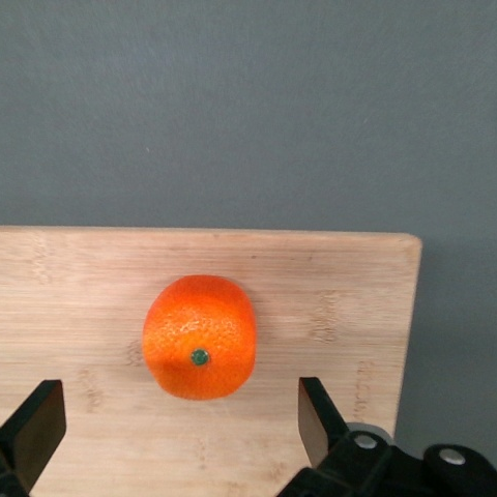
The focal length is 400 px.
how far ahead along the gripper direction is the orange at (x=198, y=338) Around 5 centimeters forward.
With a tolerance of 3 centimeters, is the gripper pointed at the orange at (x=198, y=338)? Yes.
